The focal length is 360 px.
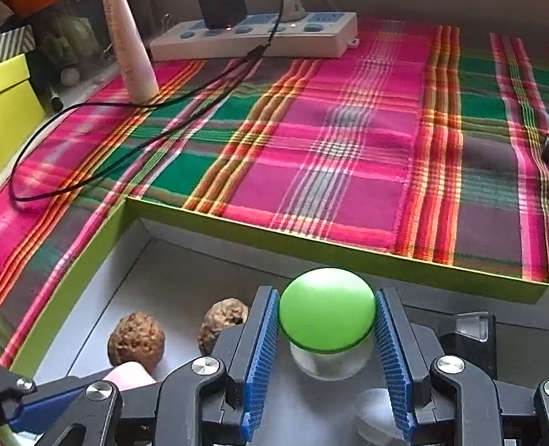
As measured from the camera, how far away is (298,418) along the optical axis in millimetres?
126

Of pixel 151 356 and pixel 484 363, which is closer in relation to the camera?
pixel 484 363

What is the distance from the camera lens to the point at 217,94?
310 mm

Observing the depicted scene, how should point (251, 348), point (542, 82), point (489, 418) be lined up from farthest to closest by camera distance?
point (542, 82) → point (251, 348) → point (489, 418)

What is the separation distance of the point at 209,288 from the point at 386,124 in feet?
0.52

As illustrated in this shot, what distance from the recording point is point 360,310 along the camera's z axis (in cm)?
11.1

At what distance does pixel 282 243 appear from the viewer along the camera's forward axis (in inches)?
5.84

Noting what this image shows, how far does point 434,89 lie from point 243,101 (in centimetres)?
15.7

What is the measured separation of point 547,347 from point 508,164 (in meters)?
0.12

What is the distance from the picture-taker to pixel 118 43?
29.0 centimetres

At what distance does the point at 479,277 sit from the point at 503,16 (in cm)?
41.0

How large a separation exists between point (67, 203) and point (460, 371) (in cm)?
28.2

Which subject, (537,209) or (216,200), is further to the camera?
(216,200)

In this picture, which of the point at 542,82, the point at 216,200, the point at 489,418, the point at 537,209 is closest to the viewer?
the point at 489,418

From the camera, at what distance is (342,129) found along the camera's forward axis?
0.771ft

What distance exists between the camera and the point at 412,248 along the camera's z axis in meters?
0.17

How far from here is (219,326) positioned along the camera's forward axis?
131mm

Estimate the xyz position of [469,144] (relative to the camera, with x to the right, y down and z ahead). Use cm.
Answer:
(12.3, -4.9, 20.1)

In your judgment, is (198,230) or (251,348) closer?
(251,348)

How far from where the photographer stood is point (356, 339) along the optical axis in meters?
0.11

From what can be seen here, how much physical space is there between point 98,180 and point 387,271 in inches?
9.08

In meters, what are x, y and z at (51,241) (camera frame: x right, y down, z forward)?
(-0.167, 0.015, 0.231)

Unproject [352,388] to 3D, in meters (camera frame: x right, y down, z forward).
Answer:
(0.029, 0.066, 0.129)
